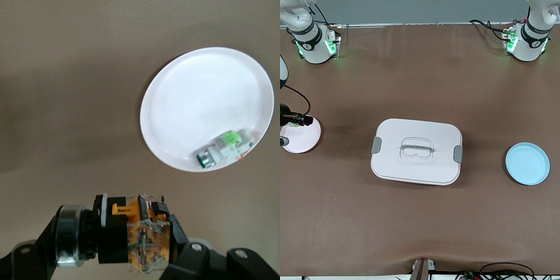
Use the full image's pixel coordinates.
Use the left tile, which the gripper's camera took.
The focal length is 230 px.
Camera distance of the orange switch seen at (143, 239)?
Answer:
Around 4.8in
Please give distance of the point at (272, 72) from the orange switch seen at (143, 239).
Answer:
Around 11.9in
how far apart the point at (87, 231) and the point at (99, 123)
Answer:
Around 9.4in
Say the depth of the point at (269, 61).
Answer:
Around 12.1in
I'm trying to figure out if the point at (87, 231) or the point at (272, 72) is closer to the camera. Which?
Answer:
The point at (87, 231)
How far is the point at (240, 44) from me, looking through this camera?
Answer:
Around 11.7in
Compare the depth of the point at (262, 247) and the point at (99, 123). Which is farther?
Answer:
The point at (262, 247)
